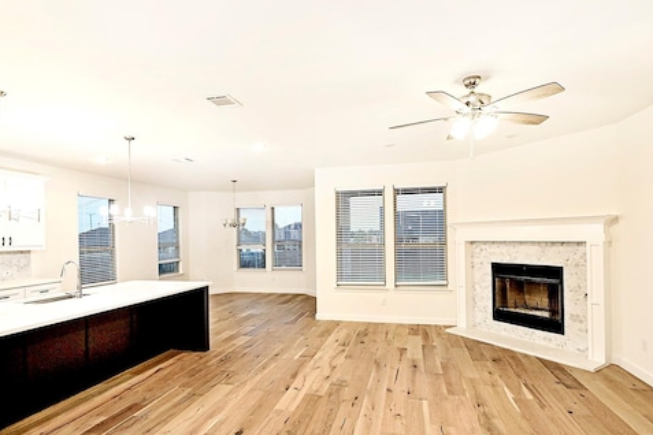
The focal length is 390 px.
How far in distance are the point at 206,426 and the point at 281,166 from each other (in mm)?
4350

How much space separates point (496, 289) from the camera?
18.3 feet

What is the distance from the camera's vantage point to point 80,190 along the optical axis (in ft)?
21.8

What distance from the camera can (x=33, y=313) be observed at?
2.97 m

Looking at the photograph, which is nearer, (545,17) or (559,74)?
(545,17)

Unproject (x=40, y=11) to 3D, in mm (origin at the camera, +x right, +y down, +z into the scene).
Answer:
(-1475, -1056, 2072)

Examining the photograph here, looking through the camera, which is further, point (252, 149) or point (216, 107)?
point (252, 149)

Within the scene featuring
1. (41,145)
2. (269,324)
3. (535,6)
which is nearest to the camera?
(535,6)

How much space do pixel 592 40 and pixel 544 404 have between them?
2768 mm

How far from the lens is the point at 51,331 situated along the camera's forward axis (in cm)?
326

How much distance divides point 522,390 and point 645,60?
280 cm

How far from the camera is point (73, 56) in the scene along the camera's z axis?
8.40ft

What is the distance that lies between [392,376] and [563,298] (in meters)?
2.47

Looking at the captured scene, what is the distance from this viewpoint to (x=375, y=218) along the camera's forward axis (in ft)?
21.4

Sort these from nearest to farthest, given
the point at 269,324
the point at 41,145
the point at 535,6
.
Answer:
the point at 535,6
the point at 41,145
the point at 269,324

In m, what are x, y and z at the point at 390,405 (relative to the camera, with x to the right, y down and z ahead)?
(0.54, 1.60, 3.24)

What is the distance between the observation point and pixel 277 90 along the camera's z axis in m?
3.18

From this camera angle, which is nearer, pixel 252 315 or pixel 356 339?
pixel 356 339

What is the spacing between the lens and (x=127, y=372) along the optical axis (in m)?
4.08

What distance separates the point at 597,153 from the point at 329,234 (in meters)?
3.86

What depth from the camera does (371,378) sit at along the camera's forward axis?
3890mm

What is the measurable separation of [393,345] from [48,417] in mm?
3680

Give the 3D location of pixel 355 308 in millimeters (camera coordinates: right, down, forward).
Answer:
(483, 1545, 6528)
